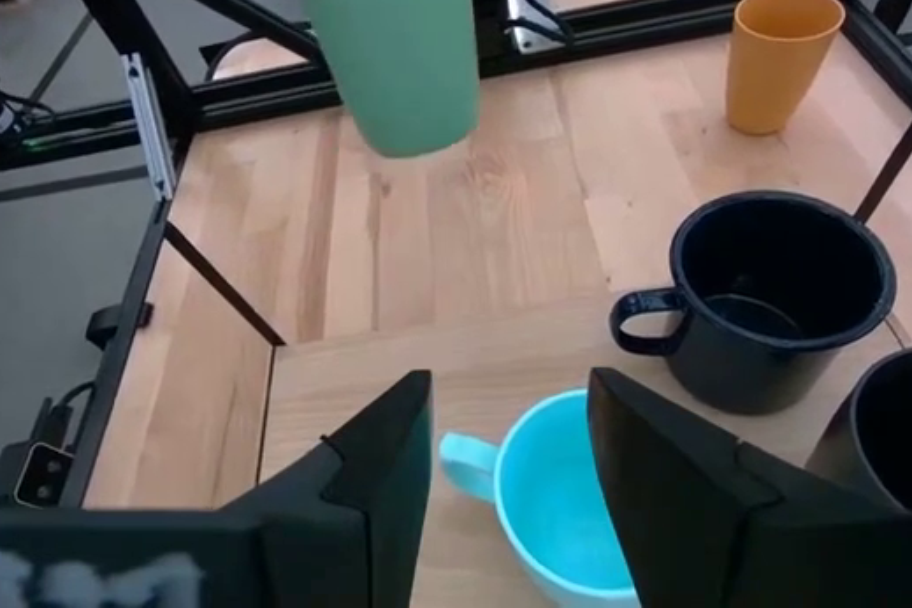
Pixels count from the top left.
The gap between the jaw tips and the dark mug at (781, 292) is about 12.1 inches.
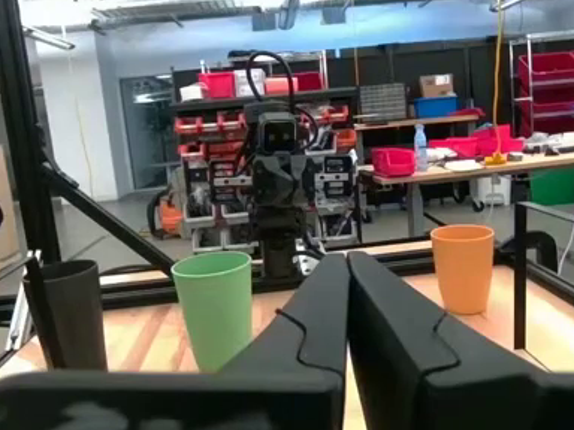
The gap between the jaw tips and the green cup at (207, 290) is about 15.7 inches.
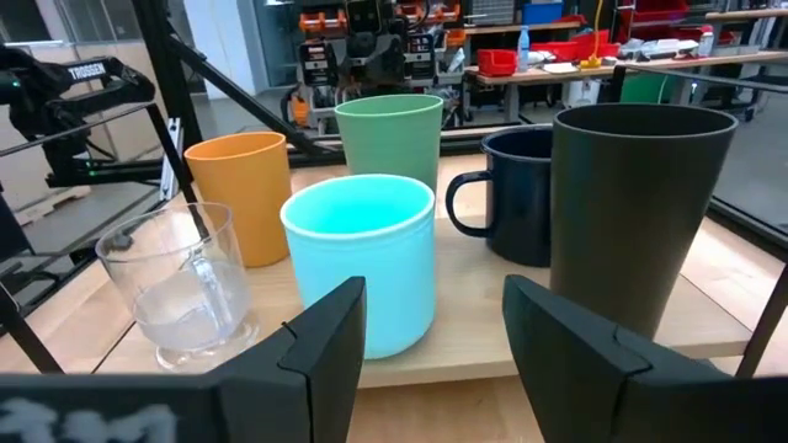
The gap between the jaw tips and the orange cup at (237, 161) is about 9.2 inches.
